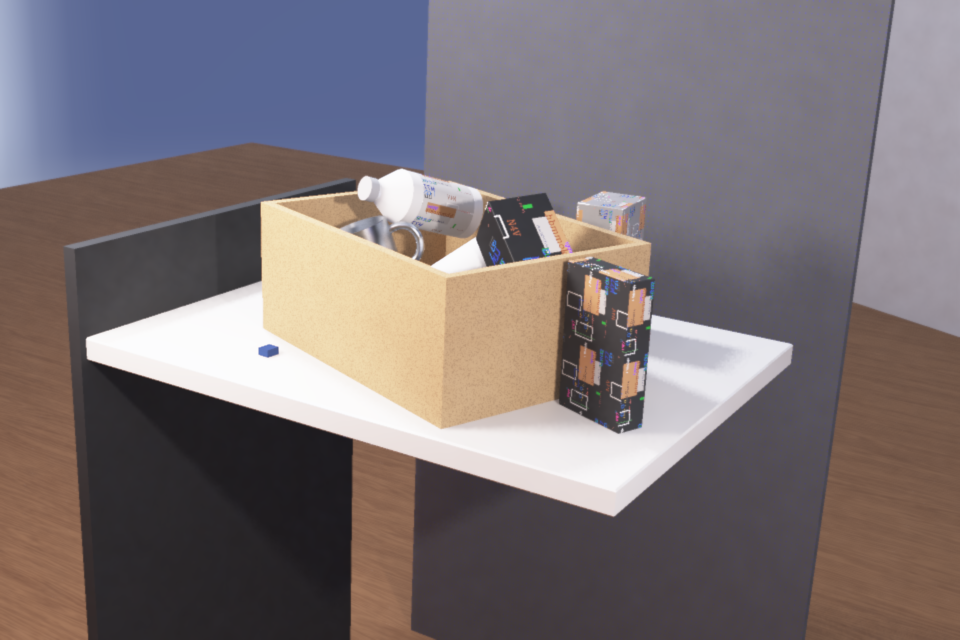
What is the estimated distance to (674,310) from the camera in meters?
2.003

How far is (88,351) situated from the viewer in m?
1.565

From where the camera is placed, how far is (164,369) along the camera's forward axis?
59.04 inches

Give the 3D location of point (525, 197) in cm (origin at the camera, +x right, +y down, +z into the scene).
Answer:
(5.3, -14.4, 144.9)

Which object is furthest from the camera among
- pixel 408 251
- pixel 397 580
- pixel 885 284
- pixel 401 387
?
pixel 885 284

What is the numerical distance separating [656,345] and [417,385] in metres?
0.411

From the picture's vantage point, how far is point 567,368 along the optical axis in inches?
54.74

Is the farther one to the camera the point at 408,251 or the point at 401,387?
the point at 408,251

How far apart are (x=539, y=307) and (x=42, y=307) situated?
338.8 cm

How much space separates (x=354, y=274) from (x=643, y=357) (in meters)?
0.347

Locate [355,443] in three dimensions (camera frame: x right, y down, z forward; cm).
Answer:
(-33.8, 33.5, 334.4)

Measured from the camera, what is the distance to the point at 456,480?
232.4cm

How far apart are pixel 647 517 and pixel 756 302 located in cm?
44.2

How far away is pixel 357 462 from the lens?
10.591 ft

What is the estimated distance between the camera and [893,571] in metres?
2.793

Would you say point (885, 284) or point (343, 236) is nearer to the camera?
point (343, 236)

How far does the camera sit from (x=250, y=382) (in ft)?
4.719
